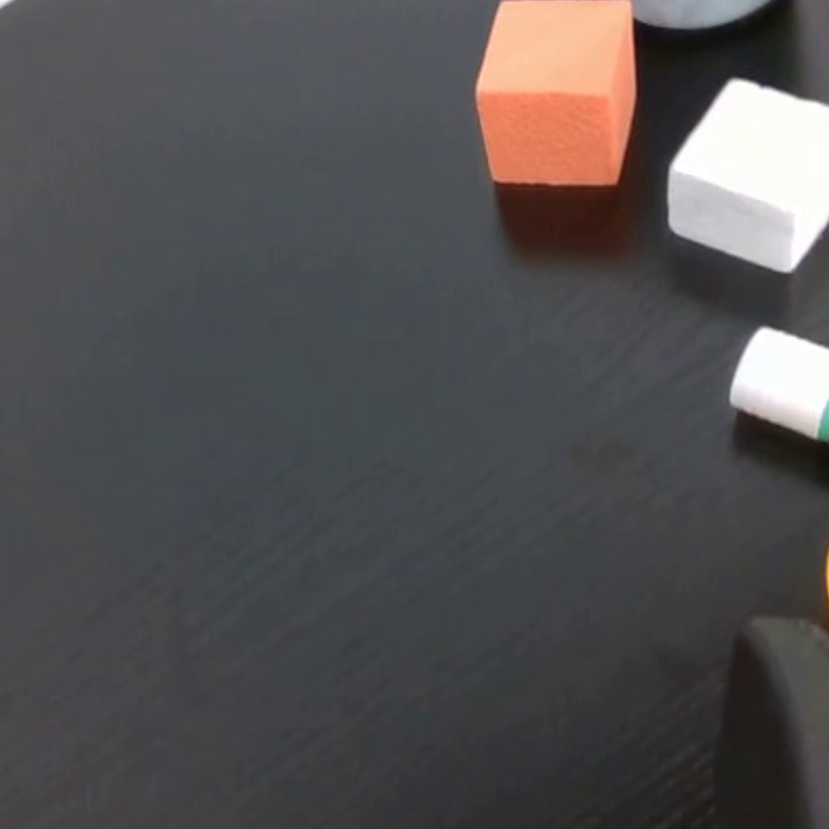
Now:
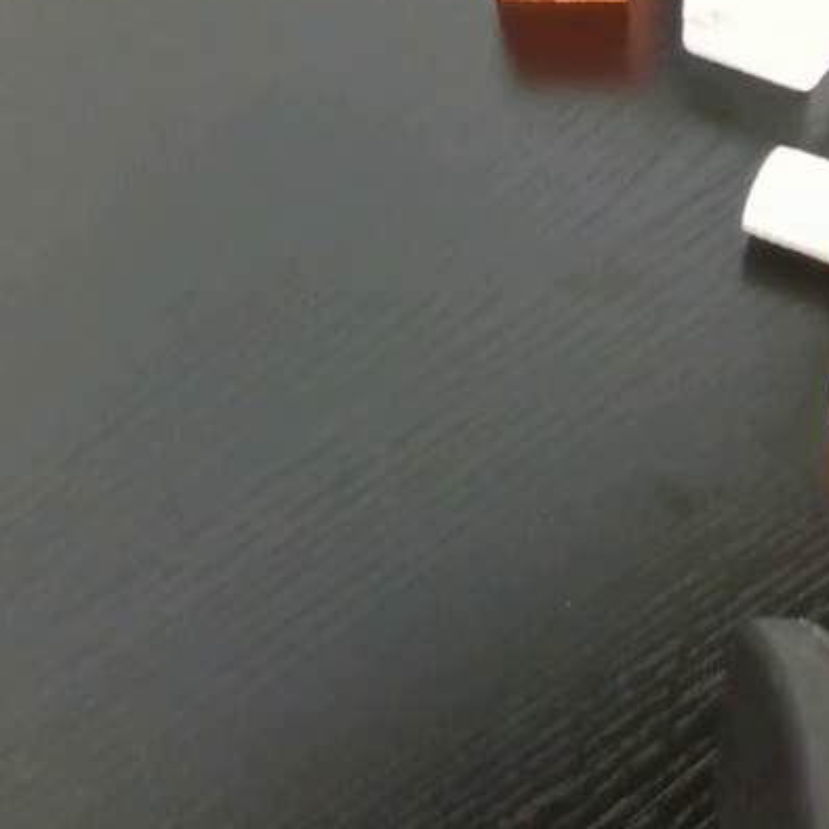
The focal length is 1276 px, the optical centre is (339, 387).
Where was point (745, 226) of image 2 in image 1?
[733, 401]
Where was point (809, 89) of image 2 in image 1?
[788, 271]
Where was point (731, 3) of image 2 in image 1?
[713, 193]
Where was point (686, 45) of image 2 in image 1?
[673, 227]
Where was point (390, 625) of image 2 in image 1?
[399, 793]
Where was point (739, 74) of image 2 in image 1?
[723, 256]
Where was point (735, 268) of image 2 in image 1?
[725, 441]
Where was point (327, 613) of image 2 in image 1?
[337, 780]
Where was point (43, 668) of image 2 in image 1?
out of view
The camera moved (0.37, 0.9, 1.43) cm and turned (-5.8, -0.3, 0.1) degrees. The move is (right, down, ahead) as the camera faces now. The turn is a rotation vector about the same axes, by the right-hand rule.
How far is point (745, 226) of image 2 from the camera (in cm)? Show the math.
Same point in image 1: (733, 401)
Lens distortion: small
With the camera's turn undone = (733, 401) rotated by (5.8, 0.3, -0.1) degrees = (742, 271)
Shift in y = 271 − 226 = 45 px
Pixels from centre = 271 − 387 = -116 px
Depth = (focal length × move down − pixels from centre × move ahead) / shift = (1276 × 0.9 − (-116) × 1.43) / 45 = (1148.4 − (-165.88)) / 45 = 1314.28 / 45 = 29.2 cm
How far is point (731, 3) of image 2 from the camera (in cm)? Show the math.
Same point in image 1: (713, 193)
Lens distortion: small
With the camera's turn undone = (713, 193) rotated by (5.8, 0.3, -0.1) degrees = (728, 57)
Shift in y = 57 − 3 = 54 px
Pixels from centre = 57 − 387 = -330 px
Depth = (focal length × move down − pixels from centre × move ahead) / shift = (1276 × 0.9 − (-330) × 1.43) / 54 = (1148.4 − (-471.9)) / 54 = 1620.3 / 54 = 30.0 cm
